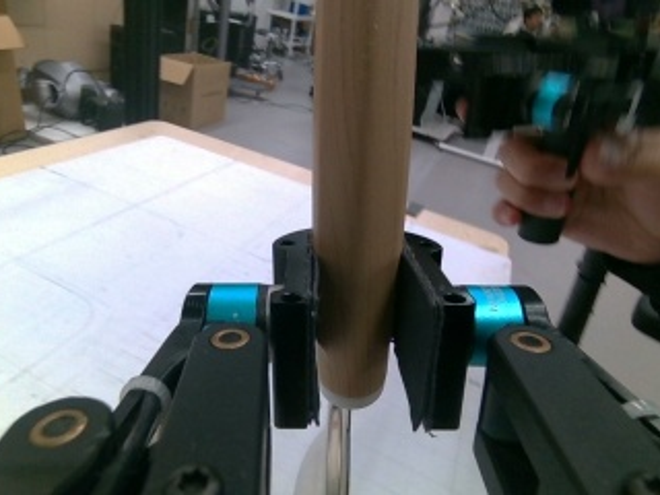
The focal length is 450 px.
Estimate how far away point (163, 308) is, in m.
0.330
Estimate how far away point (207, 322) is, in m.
0.082
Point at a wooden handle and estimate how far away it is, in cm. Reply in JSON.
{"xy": [366, 27], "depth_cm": 7.8}
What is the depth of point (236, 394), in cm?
5.9
